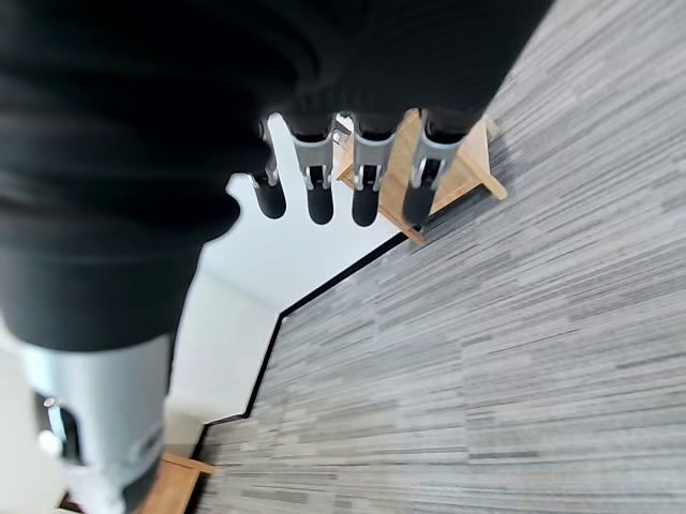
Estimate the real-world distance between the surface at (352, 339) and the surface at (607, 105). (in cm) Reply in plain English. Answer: Close to 98.2 centimeters.
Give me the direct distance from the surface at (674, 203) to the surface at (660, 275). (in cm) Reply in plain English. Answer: About 14.5 centimeters.
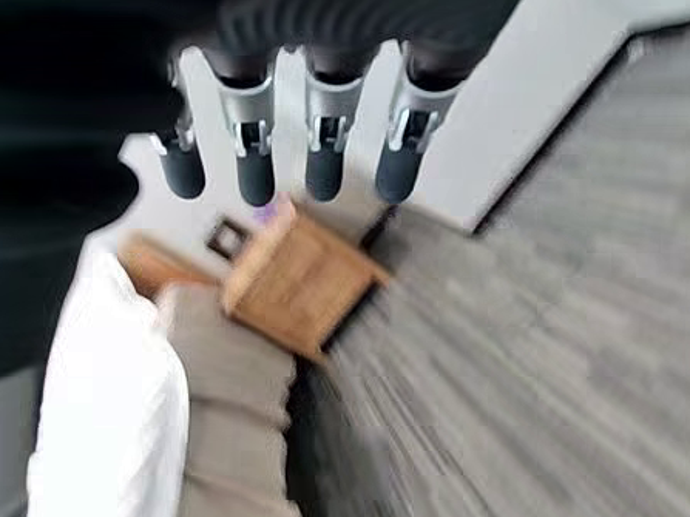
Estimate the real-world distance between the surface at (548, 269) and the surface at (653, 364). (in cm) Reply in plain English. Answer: Close to 33.1 centimeters.
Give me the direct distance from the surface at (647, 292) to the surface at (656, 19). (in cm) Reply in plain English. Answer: About 71.0 centimeters.
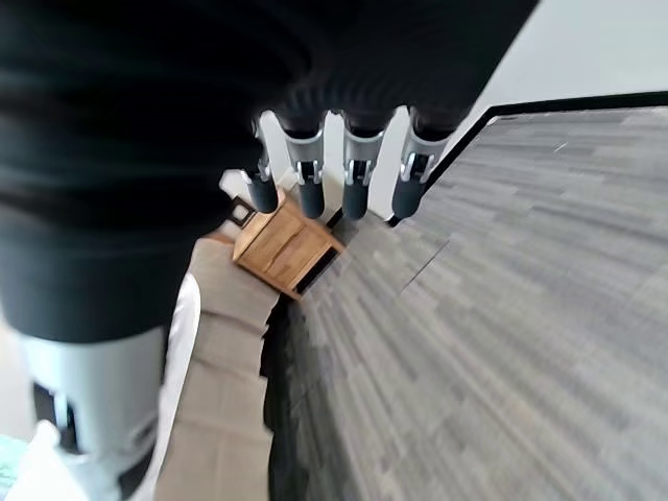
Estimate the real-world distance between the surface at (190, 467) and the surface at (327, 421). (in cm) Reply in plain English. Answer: Close to 52.0 centimeters.
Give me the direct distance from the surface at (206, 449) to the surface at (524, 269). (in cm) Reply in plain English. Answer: About 86.5 centimeters.
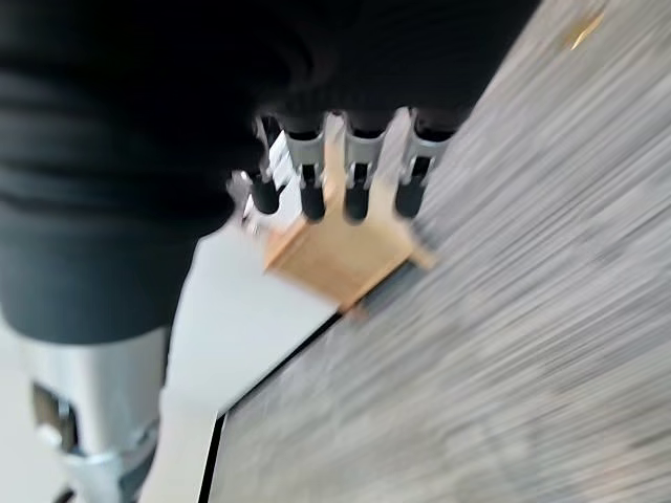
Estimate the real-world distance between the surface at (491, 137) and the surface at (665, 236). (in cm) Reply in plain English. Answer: Close to 53.8 centimeters.
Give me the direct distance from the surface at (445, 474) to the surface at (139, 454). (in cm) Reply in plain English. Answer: About 73.6 centimeters.
